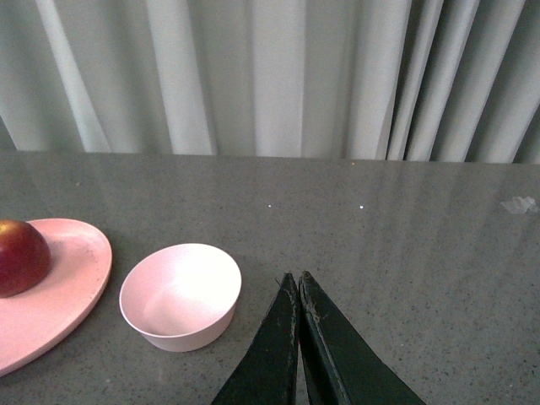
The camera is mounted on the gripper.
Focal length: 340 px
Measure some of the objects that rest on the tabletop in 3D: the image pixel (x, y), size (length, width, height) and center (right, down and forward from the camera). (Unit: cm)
1. pink bowl: [180, 298]; [12.1, 11.8, 3.9]; [-8.9, 10.2, 35.9] cm

